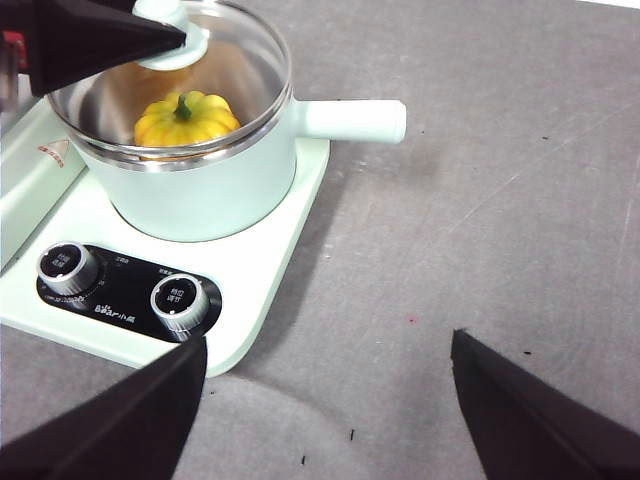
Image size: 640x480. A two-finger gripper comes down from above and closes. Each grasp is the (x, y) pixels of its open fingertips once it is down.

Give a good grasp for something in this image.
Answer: [[142, 309], [225, 305]]

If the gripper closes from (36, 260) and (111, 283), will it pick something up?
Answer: Yes

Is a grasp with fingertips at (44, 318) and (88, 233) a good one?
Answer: No

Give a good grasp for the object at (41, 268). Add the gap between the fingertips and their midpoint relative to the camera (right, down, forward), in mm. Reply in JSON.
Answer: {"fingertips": [[60, 238], [75, 314]], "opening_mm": 67, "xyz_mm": [-181, 25, 316]}

